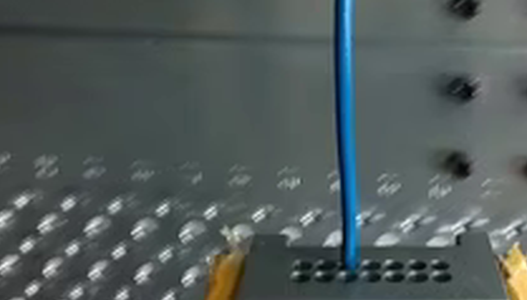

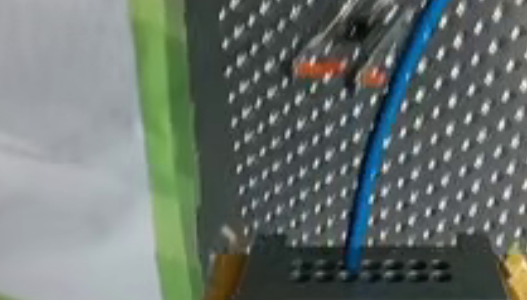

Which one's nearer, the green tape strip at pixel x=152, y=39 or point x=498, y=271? Point x=498, y=271
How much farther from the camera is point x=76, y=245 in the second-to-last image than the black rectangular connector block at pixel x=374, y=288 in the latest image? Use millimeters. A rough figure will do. 214 millimetres
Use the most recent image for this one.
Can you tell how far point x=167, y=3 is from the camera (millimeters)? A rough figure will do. 493 millimetres
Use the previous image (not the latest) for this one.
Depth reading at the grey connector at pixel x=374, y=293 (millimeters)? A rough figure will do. 113 millimetres
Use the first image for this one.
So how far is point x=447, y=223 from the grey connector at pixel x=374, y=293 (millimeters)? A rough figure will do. 184 millimetres
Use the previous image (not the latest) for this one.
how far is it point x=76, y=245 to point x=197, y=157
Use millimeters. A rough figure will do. 68 millimetres
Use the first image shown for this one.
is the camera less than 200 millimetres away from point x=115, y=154 No
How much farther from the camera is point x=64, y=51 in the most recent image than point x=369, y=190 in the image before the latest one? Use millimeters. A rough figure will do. 271 millimetres
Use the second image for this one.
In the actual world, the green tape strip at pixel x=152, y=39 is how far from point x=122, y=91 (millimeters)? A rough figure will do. 61 millimetres
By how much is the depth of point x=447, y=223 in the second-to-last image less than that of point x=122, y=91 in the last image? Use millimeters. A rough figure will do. 270 millimetres
